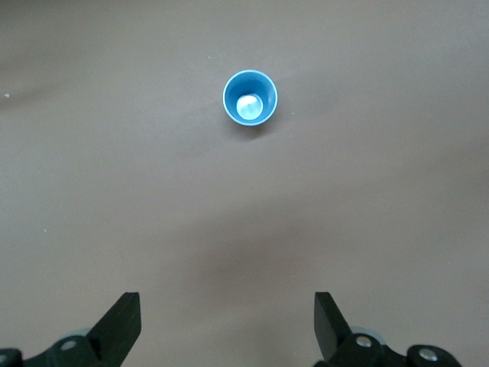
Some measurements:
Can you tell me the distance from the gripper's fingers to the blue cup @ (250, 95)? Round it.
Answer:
about 17 in
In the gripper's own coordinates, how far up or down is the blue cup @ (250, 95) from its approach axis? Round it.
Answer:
8 in up
